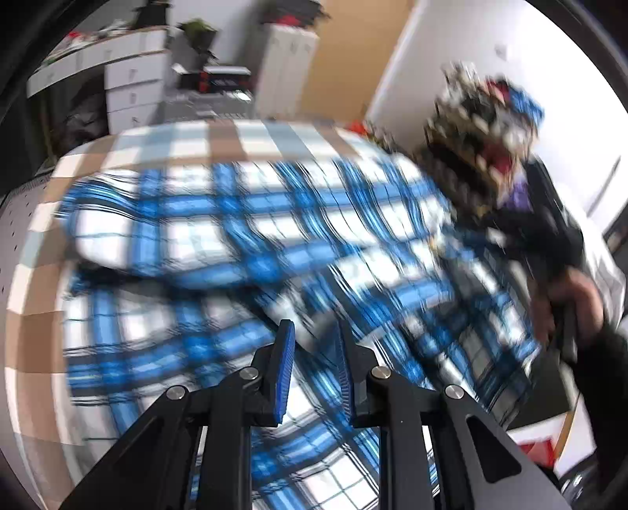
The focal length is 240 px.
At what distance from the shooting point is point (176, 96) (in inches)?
28.33

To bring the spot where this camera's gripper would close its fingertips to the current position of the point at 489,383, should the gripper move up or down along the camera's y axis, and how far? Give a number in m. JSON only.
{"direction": "down", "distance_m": 0.097}

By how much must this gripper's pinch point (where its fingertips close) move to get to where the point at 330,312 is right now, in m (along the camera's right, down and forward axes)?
(0.015, 0.001, 0.067)

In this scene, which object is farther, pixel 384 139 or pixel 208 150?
pixel 384 139

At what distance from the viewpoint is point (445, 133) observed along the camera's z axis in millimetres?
1072

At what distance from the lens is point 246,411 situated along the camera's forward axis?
2.40 inches

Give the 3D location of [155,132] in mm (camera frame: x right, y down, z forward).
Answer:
(-303, -265, 338)

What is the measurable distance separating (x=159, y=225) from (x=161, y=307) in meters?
0.090

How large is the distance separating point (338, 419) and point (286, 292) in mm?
113

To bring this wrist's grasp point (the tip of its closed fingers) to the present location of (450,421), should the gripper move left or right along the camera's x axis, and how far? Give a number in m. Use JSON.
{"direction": "right", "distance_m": 0.039}

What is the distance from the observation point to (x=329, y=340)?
186 millimetres

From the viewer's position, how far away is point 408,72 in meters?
1.382

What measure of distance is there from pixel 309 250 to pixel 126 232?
189mm

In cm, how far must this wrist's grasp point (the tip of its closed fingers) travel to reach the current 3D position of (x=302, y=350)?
6.3

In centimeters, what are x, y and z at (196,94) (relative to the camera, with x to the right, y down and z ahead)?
(-48.9, -73.7, 73.6)

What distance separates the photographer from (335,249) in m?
0.247

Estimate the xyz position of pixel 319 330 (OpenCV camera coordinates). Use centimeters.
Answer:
(0.6, 4.9, 19.0)

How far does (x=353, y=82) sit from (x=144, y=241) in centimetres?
201.4

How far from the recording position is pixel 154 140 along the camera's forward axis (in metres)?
0.318

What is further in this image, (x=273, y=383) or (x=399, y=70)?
(x=399, y=70)

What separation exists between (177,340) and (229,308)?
1.95 inches

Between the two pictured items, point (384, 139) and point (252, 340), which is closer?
point (252, 340)

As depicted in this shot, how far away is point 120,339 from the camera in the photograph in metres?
0.136

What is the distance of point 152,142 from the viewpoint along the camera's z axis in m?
0.312

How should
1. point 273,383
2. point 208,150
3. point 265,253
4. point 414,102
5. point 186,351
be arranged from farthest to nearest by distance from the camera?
point 414,102, point 208,150, point 265,253, point 186,351, point 273,383

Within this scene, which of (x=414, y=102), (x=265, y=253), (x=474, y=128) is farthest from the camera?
(x=414, y=102)
